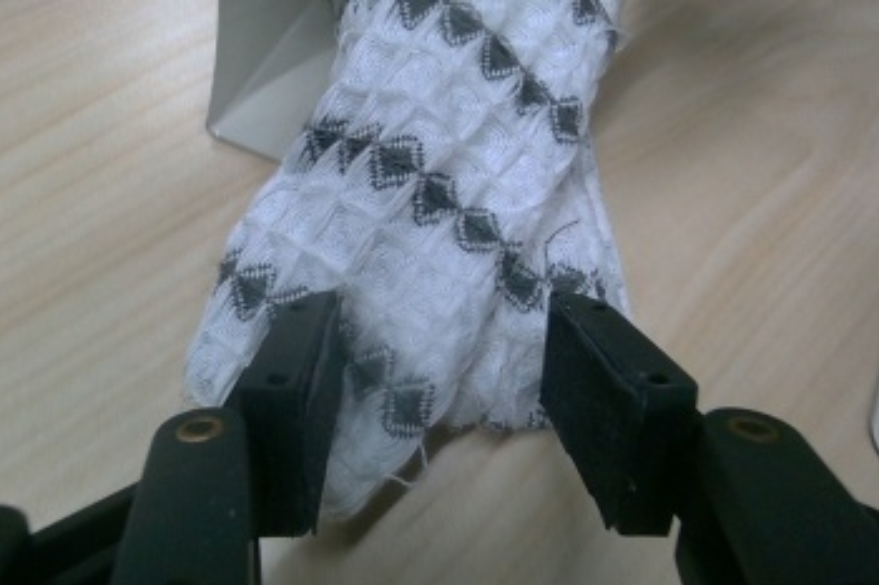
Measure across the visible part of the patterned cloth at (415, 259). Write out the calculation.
True span ≈ 8.3 cm
Endpoints: (224, 259), (619, 259)
Span in pixels = 619 − 224 = 395 px
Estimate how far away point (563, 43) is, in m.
0.122
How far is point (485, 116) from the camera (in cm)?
11.1
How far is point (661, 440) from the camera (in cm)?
6.7
